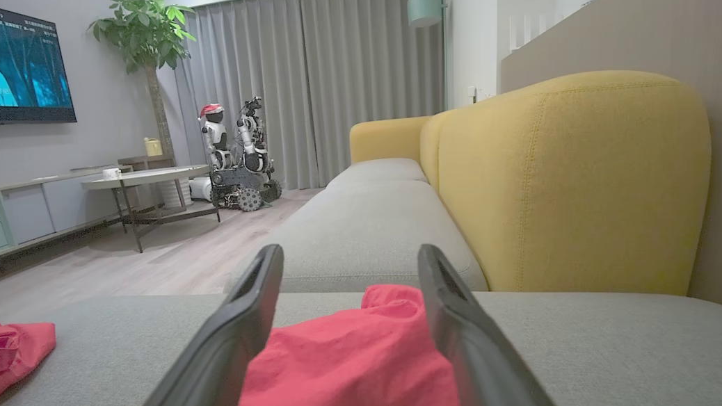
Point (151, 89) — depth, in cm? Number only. 316.1
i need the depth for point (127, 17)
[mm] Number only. 2864
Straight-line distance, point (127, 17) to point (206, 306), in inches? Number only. 133.5
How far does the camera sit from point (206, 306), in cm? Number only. 51.3
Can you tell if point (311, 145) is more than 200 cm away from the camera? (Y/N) Y.
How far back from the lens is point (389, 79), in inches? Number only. 143.0
